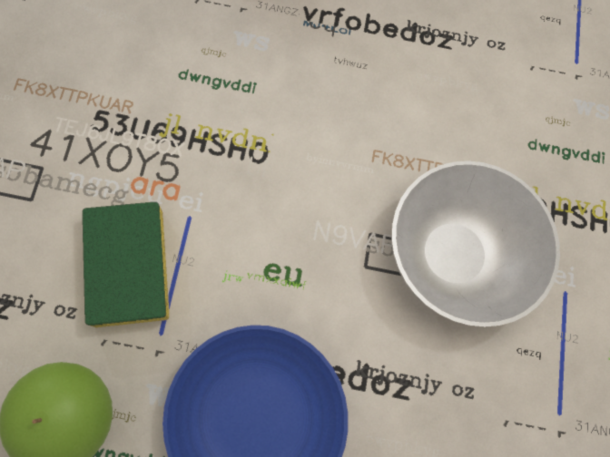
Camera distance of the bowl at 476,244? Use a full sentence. The distance between the lens and the bowl at 476,244 is 0.468 meters.
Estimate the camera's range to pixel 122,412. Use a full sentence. In this image, the depth of pixel 122,412 is roughly 0.407 meters.
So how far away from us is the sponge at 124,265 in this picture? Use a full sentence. The range from the camera to the sponge at 124,265 is 0.411 meters.
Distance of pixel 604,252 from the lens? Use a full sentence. The range from the camera to pixel 604,252 is 0.483 meters.
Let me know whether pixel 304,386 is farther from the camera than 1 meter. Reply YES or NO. NO
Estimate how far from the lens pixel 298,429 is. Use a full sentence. Pixel 298,429 sits 0.414 meters from the camera.
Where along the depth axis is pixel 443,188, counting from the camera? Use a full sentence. Pixel 443,188 sits 0.458 meters from the camera.
